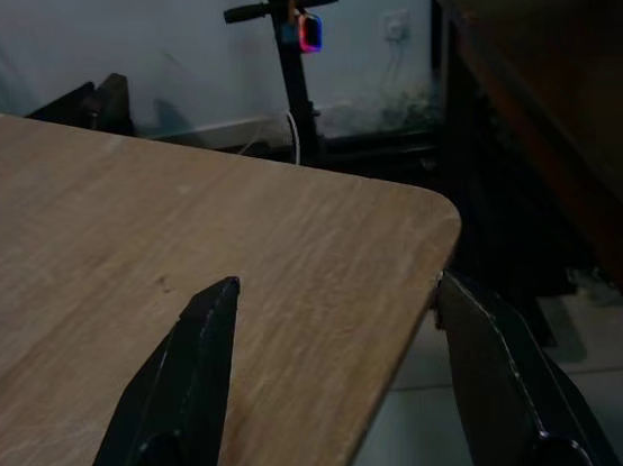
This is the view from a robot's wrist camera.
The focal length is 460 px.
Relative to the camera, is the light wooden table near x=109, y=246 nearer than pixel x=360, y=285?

no

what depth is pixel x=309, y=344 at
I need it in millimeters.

About 176 mm from the camera.

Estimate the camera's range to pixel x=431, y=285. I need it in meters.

0.187 m from the camera.

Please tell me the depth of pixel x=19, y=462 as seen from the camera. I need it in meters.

0.160 m or so.

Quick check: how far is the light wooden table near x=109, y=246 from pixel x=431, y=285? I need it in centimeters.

Around 16.8 cm, point to point.

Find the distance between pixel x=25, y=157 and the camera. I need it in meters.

0.359 m from the camera.

